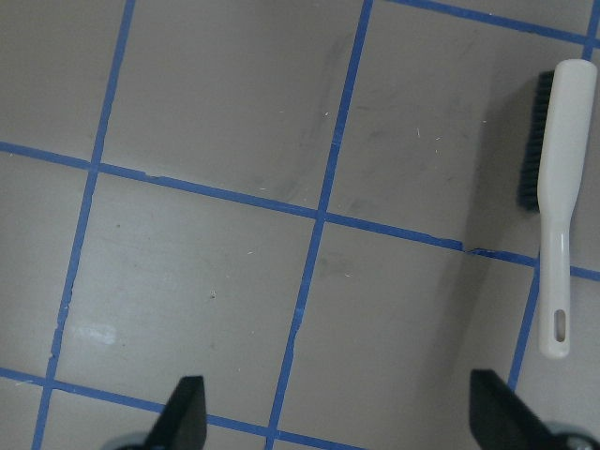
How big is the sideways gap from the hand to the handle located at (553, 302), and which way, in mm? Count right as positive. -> 206
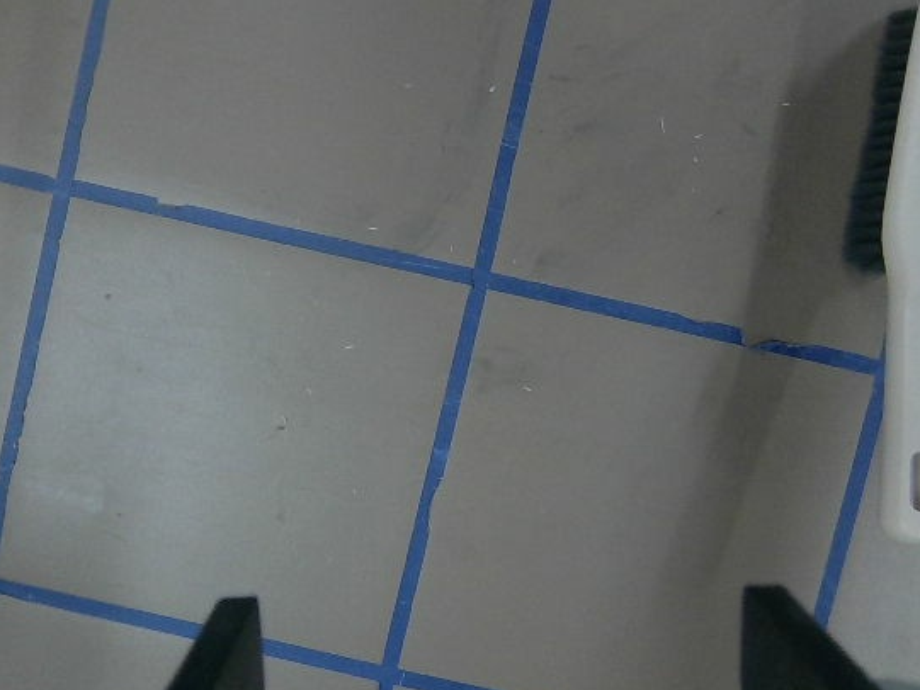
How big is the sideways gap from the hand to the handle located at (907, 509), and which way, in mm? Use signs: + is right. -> 204
